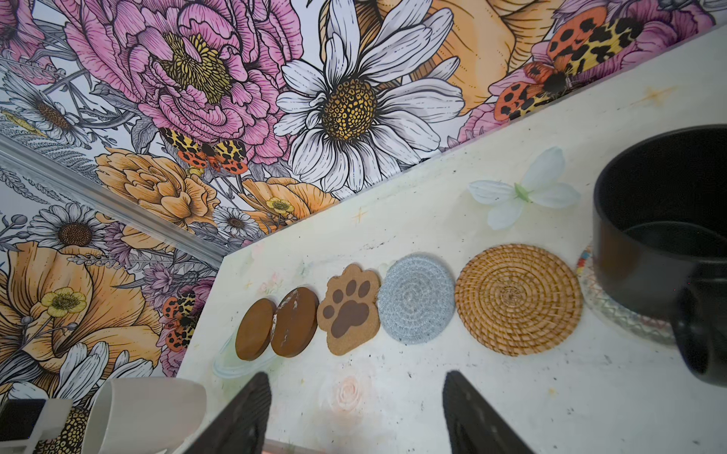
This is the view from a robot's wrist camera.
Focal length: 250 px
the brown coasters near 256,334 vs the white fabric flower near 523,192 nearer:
white fabric flower
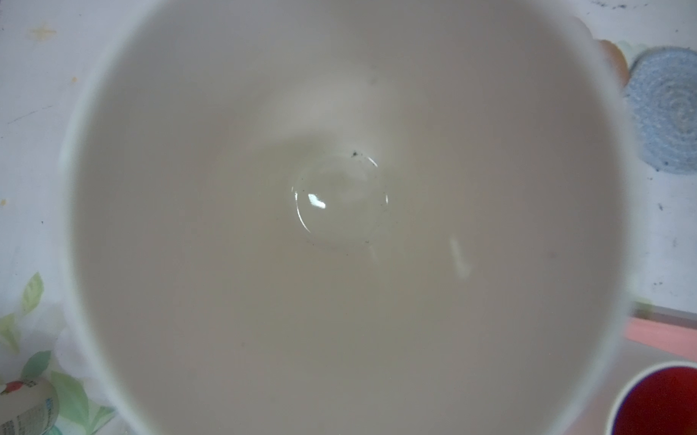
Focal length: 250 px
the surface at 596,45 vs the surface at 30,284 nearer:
surface at 30,284
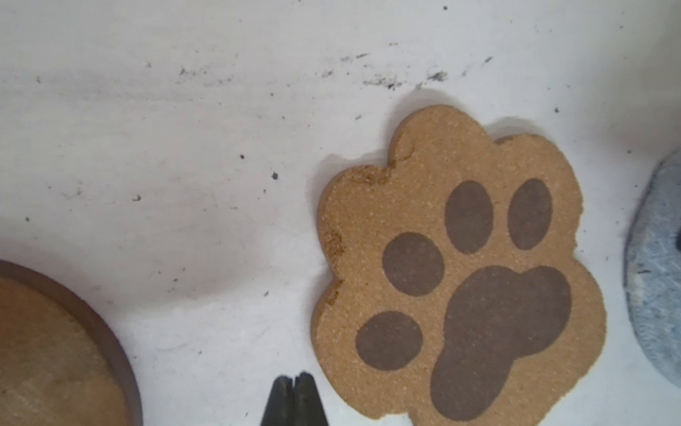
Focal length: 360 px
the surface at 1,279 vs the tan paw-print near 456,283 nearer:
surface at 1,279
